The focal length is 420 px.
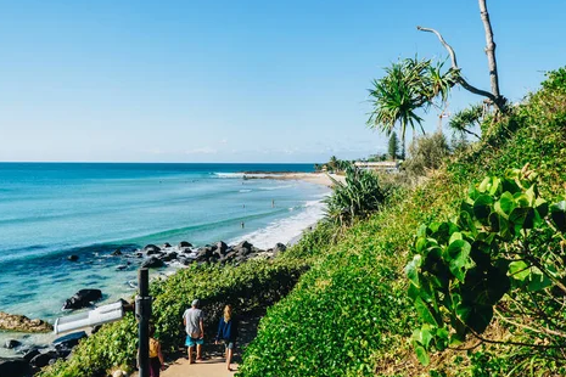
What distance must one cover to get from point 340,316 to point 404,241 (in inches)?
134

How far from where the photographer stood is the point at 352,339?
7190mm

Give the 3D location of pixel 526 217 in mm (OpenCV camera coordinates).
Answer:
(1202, 144, 2123)

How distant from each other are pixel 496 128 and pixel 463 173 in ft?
10.4

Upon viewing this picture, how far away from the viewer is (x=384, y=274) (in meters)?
9.19

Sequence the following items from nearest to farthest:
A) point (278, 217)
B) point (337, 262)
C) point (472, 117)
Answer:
point (337, 262) < point (472, 117) < point (278, 217)

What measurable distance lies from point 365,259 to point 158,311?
5756mm

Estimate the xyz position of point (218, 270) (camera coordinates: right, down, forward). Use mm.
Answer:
(-2340, 2977, 14862)

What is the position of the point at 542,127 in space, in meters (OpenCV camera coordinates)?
(6.74, -1.59, 11.25)

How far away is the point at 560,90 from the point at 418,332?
41.3ft

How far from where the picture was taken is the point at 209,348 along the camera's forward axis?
451 inches

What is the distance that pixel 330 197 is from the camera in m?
20.4

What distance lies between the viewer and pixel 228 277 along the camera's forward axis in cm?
1344

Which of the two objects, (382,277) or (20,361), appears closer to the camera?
(382,277)

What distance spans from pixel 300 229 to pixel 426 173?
23.5 meters

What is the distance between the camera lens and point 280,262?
16794mm

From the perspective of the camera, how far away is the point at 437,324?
230 centimetres

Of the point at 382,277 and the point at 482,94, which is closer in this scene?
the point at 382,277

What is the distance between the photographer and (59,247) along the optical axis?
33.7 meters

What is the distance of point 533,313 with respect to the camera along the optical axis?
3242mm

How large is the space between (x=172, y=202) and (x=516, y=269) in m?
66.4

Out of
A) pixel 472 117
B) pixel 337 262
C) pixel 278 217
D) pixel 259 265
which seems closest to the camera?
pixel 337 262

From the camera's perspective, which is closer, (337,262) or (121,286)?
(337,262)
